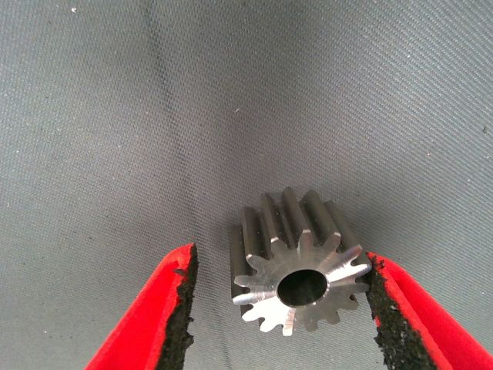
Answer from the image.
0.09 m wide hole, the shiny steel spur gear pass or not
yes
